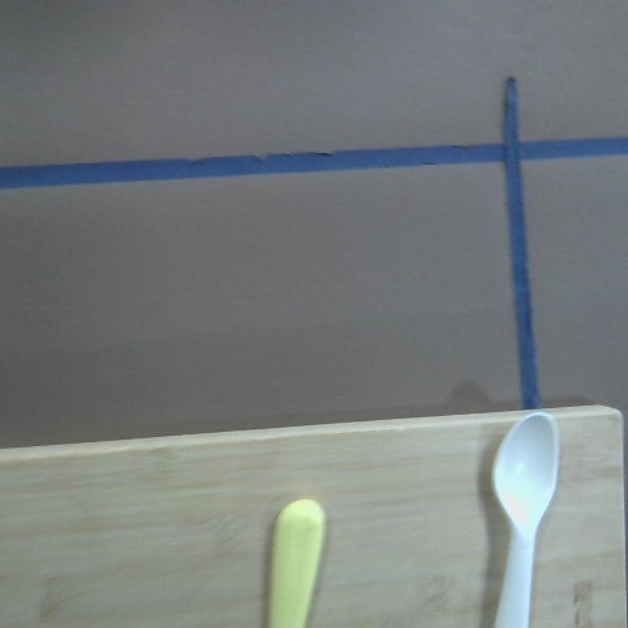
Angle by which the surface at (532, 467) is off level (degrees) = 7
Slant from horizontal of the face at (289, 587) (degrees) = 10
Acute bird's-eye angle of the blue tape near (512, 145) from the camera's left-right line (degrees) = 85
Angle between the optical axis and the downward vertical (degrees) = 13
